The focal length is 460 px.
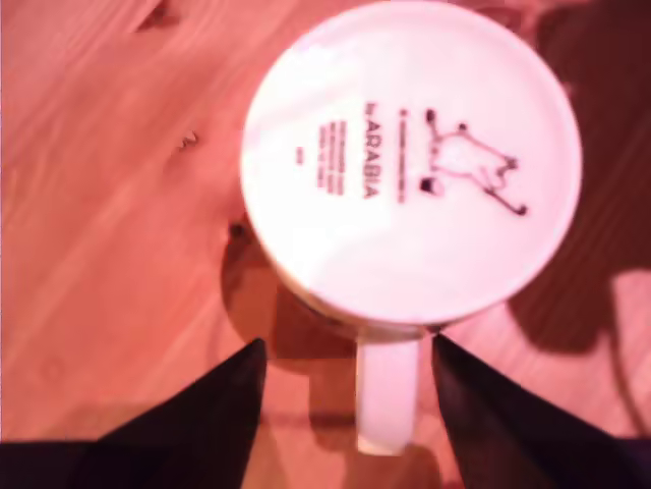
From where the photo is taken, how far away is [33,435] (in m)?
0.16

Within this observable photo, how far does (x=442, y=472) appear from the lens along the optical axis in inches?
6.08

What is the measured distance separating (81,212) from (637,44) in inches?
8.73

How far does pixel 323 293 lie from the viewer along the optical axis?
3.39 inches

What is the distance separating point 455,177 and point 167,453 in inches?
2.80

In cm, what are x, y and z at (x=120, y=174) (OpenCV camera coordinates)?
(-8.1, -3.0, 17.3)

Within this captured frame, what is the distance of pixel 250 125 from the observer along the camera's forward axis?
0.09 metres

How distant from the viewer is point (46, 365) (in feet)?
0.53

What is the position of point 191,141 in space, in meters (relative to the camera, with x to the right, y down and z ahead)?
(-0.055, -0.043, 0.175)

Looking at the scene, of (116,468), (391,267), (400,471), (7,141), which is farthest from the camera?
(7,141)

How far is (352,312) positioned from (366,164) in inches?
1.14

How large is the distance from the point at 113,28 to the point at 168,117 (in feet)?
0.15

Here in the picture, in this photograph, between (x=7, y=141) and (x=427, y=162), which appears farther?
(x=7, y=141)

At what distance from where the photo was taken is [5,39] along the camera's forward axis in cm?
18.3

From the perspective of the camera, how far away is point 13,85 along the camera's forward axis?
18.0cm

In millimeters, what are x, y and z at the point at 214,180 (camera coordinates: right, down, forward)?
(-46, -27, 172)

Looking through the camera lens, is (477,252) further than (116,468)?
Yes

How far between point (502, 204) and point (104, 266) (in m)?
0.14

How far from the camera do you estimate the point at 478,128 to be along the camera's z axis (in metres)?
0.09

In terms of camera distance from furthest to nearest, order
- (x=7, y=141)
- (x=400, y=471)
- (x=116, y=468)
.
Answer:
1. (x=7, y=141)
2. (x=400, y=471)
3. (x=116, y=468)

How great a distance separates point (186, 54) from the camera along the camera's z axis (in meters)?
0.18

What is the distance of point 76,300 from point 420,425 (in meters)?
0.13

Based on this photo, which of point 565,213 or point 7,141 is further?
point 7,141
